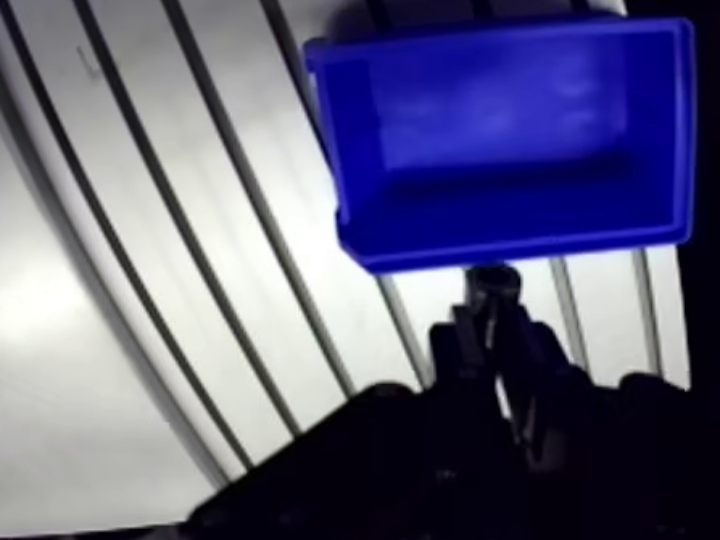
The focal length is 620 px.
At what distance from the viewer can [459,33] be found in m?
0.230

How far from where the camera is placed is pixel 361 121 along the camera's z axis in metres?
0.304

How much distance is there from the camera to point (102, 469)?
0.451m

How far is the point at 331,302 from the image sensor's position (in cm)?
37.3

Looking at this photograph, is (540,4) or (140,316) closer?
(540,4)

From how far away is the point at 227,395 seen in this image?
16.26 inches

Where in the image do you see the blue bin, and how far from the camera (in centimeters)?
(504, 126), 31.5 centimeters

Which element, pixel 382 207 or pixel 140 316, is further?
pixel 140 316

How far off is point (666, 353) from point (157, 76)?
35.9 centimetres

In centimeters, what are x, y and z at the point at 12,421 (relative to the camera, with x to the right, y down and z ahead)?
(-28.4, 12.3, 43.5)

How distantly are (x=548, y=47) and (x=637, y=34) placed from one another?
48 mm

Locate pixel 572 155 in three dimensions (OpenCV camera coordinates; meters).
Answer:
(0.115, -0.062, 0.319)

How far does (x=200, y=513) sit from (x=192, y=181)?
0.274 m

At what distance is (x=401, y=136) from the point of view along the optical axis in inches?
12.68

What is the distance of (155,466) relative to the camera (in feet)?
1.448

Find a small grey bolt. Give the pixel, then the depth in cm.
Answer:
(492, 284), 16.9 cm

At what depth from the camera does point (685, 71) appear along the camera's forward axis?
226 millimetres

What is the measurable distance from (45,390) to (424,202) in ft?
1.027

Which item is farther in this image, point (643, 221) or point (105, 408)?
point (105, 408)
